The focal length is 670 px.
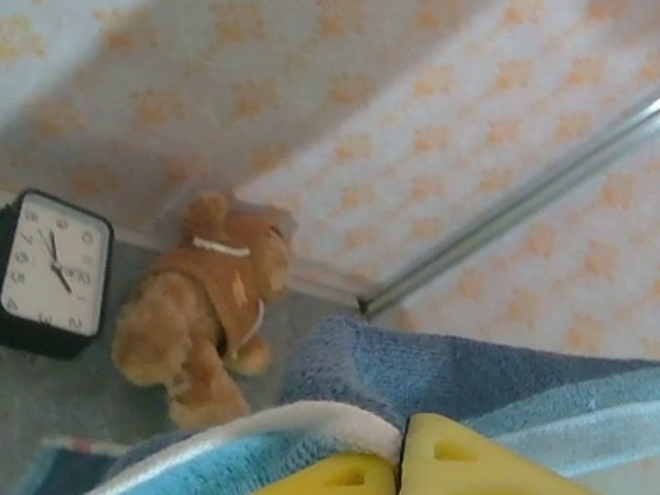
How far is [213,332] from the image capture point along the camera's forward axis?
2.252 ft

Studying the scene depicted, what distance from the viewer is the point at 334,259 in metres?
0.964

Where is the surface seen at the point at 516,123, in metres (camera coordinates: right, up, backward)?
(0.227, 0.151, -0.791)

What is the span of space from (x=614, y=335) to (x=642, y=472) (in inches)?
6.13

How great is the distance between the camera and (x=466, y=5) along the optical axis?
62.7 centimetres

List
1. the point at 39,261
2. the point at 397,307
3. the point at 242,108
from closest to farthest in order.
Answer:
the point at 39,261
the point at 242,108
the point at 397,307

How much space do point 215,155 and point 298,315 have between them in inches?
10.68

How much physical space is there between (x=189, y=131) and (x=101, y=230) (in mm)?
134

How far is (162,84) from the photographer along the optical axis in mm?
639

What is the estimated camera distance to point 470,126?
2.554 feet

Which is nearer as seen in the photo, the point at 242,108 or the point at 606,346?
the point at 242,108

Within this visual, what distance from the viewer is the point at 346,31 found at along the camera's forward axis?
62.7 cm

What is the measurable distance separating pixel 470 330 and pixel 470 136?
293 millimetres

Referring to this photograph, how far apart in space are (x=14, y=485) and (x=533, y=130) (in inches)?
25.56

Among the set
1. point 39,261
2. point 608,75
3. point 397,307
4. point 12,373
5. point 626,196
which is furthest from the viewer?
point 397,307

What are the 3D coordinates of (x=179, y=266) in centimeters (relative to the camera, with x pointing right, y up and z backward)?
(-14.6, -1.7, -67.4)

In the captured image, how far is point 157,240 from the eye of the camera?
80.8 cm

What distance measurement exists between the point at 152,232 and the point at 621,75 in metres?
0.585

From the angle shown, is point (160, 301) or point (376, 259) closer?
point (160, 301)

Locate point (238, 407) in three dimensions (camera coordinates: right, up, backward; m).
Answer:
(-0.081, -0.144, -0.625)

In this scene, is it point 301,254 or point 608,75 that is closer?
point 608,75

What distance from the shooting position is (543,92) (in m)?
0.752

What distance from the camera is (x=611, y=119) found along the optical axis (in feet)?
2.702
